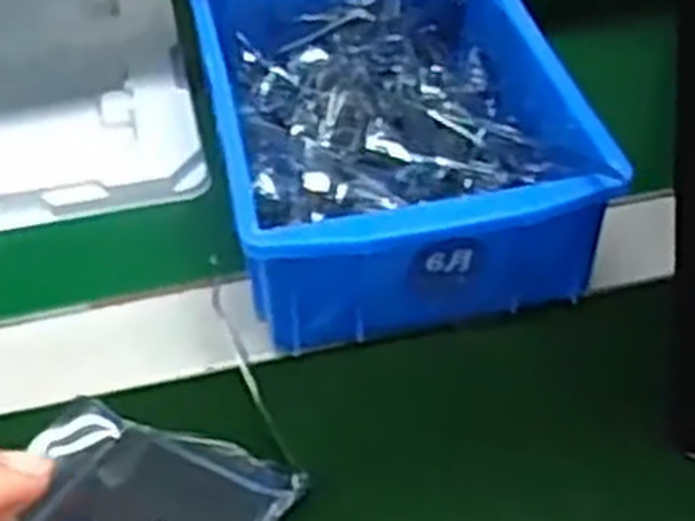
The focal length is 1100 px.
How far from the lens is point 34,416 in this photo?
37.8 cm

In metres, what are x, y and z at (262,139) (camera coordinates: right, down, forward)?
(-0.033, -0.047, 0.431)

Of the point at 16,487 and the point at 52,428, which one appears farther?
the point at 52,428

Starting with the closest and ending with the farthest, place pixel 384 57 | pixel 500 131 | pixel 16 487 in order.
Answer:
pixel 16 487 < pixel 500 131 < pixel 384 57

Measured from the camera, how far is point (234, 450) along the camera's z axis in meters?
0.37

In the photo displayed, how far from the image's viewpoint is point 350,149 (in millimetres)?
416

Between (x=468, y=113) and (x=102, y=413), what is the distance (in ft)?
0.58

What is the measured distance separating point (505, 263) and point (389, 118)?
0.263 feet

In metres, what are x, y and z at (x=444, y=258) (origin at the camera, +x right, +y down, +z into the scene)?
(0.033, -0.001, 0.381)

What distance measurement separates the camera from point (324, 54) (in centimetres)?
46.4

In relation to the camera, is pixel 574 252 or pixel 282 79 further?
pixel 282 79

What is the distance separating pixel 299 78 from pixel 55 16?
0.536ft

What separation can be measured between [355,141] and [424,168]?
29 mm

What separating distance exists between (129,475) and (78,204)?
13.8 centimetres

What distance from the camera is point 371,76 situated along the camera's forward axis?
1.472 feet

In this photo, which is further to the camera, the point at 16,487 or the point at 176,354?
the point at 176,354

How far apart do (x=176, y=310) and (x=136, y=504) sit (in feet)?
0.28

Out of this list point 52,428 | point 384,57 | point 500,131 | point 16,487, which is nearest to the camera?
point 16,487

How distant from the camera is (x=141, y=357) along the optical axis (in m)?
0.40

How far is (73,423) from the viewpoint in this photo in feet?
1.23

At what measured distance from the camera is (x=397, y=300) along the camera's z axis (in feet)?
1.28

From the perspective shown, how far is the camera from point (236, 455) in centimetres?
36.9

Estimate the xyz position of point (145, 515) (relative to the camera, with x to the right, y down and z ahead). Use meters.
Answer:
(-0.063, 0.079, 0.346)
